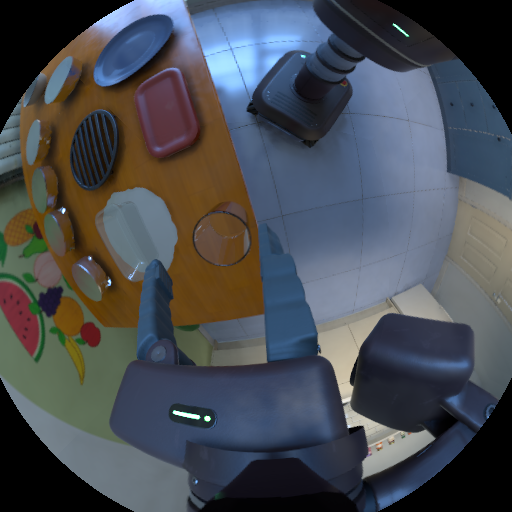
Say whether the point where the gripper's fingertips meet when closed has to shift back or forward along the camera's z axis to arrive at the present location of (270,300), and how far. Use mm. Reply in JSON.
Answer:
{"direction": "back", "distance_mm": 109}

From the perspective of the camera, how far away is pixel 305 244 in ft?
3.85

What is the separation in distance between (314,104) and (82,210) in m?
0.98

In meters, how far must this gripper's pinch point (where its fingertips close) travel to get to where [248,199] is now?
0.12

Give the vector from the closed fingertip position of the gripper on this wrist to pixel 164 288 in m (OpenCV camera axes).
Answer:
(-0.098, 0.052, -0.039)

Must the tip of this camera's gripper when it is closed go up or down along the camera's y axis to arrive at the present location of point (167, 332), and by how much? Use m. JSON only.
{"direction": "down", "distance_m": 0.076}

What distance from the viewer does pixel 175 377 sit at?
49 millimetres

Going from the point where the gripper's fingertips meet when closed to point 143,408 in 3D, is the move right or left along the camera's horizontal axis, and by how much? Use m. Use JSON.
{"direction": "left", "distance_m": 0.049}

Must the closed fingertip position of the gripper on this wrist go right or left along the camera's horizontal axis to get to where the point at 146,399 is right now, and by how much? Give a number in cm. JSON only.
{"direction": "left", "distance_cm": 4.9}

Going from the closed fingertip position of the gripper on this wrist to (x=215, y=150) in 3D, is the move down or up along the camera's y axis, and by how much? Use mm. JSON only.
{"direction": "up", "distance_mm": 152}

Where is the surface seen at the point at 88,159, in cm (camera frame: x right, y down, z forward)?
(-35.6, -20.5, 19.3)

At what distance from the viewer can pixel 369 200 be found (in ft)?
3.26

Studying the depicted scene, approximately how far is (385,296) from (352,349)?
771mm

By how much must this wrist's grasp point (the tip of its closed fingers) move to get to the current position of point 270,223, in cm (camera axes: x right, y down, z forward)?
(8.8, -19.1, 89.7)

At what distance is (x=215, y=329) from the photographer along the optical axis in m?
1.68

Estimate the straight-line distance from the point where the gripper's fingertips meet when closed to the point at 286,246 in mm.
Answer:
1009

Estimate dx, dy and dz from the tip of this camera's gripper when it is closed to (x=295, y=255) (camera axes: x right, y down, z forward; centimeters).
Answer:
(28.1, 1.6, 102.6)

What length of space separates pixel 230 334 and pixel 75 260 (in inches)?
65.25

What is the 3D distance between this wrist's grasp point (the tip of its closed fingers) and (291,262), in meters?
0.09

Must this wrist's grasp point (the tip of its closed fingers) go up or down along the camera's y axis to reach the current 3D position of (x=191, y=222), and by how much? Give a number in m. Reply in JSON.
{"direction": "up", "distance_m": 0.043}
